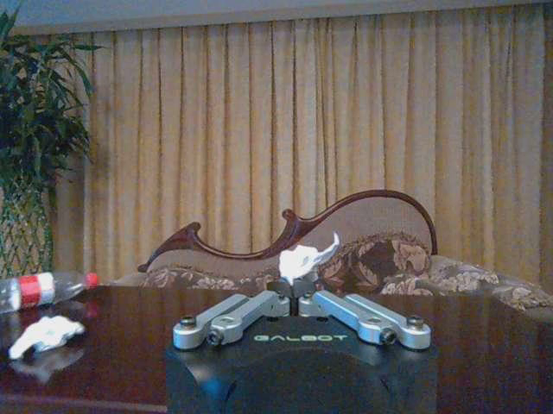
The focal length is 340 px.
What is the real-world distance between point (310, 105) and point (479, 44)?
125.4 cm

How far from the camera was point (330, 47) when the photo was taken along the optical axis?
245.1 cm

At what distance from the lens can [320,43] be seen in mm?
2443

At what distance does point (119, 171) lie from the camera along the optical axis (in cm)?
262.0

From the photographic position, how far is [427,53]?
2.38m

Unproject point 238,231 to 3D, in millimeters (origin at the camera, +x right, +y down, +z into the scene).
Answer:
(-262, 164, 2510)

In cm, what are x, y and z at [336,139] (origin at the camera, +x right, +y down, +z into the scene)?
(45.6, -51.0, 245.0)

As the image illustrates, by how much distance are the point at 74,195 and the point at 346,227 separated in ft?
6.99

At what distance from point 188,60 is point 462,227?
234.5 cm

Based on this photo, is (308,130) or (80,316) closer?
(80,316)

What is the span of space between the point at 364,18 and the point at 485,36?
0.84 m

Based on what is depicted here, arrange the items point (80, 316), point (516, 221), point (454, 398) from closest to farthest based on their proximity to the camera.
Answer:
point (454, 398)
point (80, 316)
point (516, 221)

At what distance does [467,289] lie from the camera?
3.914ft

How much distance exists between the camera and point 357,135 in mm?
2443

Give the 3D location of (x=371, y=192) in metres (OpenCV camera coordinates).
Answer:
(0.549, -0.094, 1.904)

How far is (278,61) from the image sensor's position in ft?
8.07

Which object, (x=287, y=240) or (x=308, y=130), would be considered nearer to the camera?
(x=287, y=240)

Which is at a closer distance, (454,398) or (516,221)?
(454,398)

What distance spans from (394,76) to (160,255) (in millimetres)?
2008

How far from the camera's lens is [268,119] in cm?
247.5

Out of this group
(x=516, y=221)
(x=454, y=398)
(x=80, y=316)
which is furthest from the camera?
(x=516, y=221)

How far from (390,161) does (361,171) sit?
8.45 inches

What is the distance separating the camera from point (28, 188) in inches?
78.23
